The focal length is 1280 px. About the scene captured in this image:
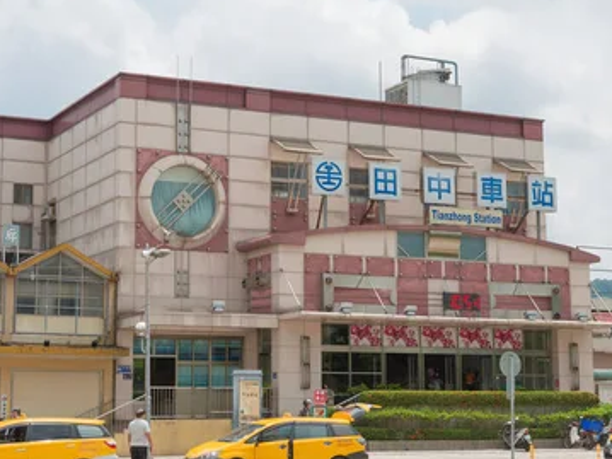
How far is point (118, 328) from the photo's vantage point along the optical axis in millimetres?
53672

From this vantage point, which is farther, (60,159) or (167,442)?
(60,159)

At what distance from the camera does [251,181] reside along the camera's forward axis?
2276 inches

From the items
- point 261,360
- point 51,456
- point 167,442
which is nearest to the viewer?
point 51,456

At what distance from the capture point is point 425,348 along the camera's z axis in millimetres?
56505

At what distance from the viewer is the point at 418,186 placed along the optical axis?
62278 mm

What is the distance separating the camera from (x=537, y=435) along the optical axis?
52891 mm

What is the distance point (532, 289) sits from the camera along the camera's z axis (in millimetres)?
58991

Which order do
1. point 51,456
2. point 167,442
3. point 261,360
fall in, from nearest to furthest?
point 51,456, point 167,442, point 261,360

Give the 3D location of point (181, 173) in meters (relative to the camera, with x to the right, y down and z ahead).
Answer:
(-5.51, -2.49, 56.67)

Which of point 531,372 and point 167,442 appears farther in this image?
point 531,372

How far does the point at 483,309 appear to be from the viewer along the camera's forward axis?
189 ft

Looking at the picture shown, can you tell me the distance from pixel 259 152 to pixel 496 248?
1168 cm

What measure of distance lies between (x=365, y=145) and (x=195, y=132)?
892cm

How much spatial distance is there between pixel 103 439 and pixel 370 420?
799 inches

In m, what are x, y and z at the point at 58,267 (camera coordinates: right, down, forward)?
(-10.16, 1.54, 52.76)

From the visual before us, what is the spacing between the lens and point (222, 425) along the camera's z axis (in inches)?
1808

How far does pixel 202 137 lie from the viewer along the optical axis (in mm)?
56960

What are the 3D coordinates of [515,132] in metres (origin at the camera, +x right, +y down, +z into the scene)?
(10.85, -5.03, 66.06)

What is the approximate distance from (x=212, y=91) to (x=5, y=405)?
16.7 m

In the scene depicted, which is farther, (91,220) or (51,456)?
(91,220)

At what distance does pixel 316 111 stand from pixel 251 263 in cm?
846

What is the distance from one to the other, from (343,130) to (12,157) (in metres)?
16.5
